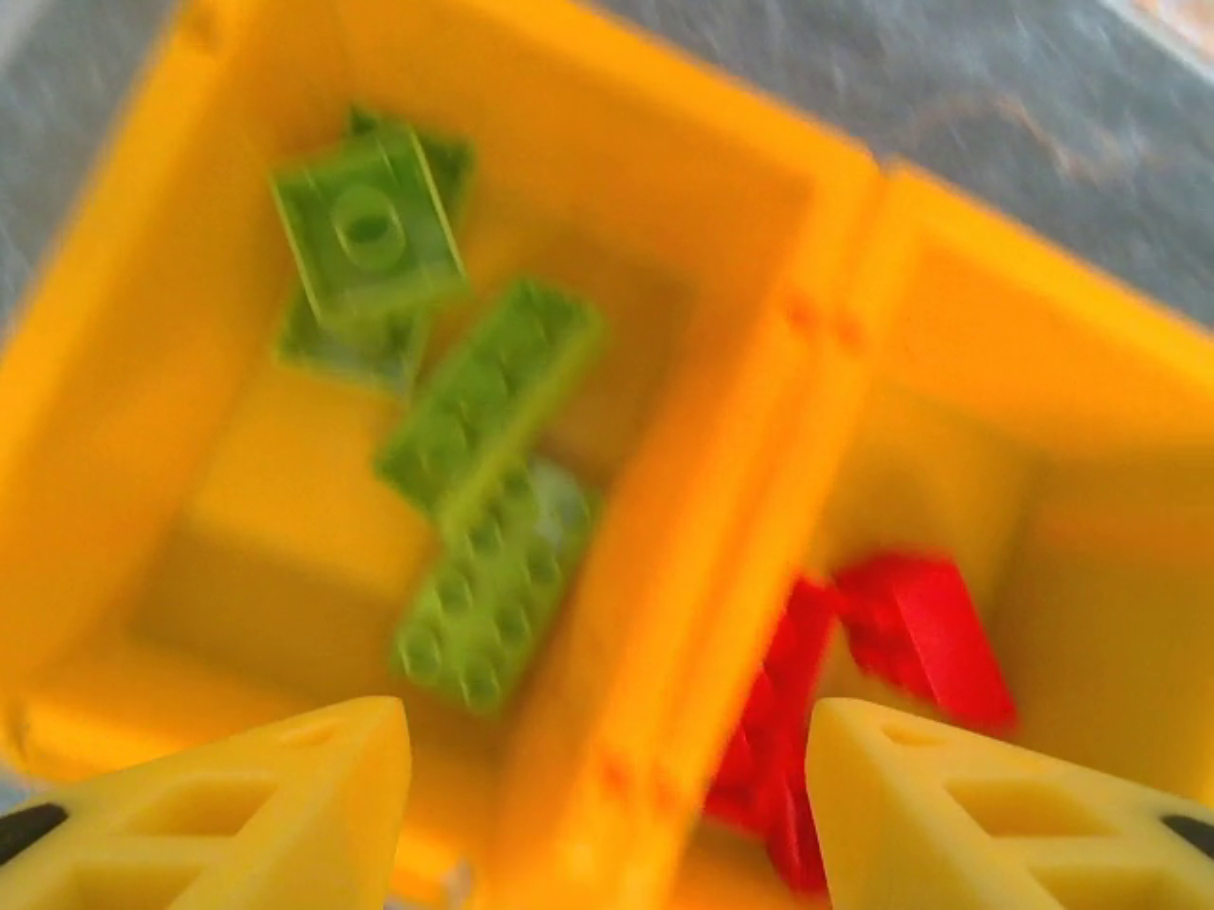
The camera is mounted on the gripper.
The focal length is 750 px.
Not the length, the width: how wide is the square lime green brick seen at column 365, row 217, in cm? Return JSON.
Answer:
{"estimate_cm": 3.1}
Please report the distance between the lens and the square lime green brick seen at column 365, row 217. Measure in cm. Return JSON.
Answer:
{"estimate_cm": 15.3}
